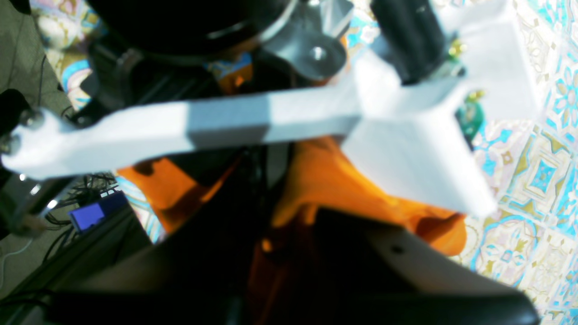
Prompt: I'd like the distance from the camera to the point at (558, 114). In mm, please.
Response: 239

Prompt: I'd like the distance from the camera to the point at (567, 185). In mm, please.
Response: 257

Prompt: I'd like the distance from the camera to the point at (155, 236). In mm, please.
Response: 178

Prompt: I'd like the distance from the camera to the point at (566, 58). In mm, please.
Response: 231

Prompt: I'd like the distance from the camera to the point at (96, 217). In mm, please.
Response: 334

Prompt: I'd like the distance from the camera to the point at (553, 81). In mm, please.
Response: 231

